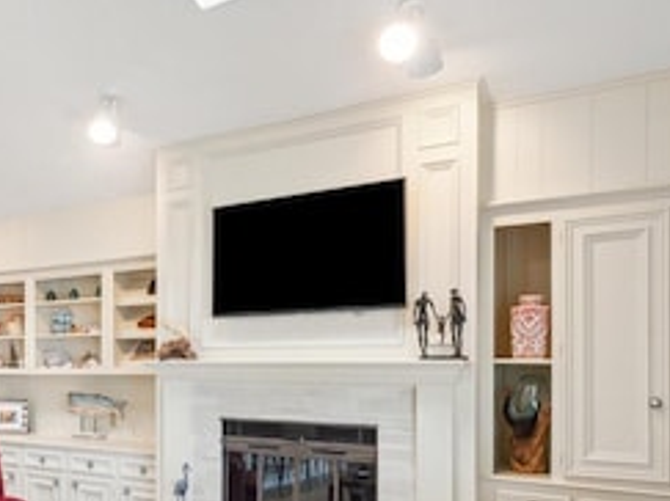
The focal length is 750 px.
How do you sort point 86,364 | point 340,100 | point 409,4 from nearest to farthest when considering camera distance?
point 409,4, point 340,100, point 86,364

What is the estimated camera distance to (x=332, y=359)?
3796 mm

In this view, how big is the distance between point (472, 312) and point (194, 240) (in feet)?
5.03

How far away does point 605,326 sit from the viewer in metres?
3.60

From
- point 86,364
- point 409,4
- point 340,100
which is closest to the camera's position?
point 409,4

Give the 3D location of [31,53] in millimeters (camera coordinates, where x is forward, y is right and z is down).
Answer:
(3613, -1499, -970)

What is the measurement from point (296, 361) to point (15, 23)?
6.93ft

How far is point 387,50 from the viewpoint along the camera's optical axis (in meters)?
3.08

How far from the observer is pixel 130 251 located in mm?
4815

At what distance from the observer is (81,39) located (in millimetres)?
3521

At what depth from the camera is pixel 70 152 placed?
4407 millimetres

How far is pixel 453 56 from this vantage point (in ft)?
11.7

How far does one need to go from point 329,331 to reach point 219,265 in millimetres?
717

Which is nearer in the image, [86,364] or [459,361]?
[459,361]

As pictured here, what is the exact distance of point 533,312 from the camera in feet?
12.4

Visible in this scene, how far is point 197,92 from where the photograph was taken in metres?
3.84

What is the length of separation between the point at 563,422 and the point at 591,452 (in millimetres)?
166

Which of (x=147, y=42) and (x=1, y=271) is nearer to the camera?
(x=147, y=42)

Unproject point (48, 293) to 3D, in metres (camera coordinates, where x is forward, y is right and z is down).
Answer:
(5.19, -2.10, 0.30)

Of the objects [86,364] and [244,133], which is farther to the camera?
[86,364]

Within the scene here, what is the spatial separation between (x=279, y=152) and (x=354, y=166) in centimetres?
42

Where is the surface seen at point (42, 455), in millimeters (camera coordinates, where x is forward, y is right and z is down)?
(4750, -2011, 1406)

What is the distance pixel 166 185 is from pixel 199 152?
0.27 metres
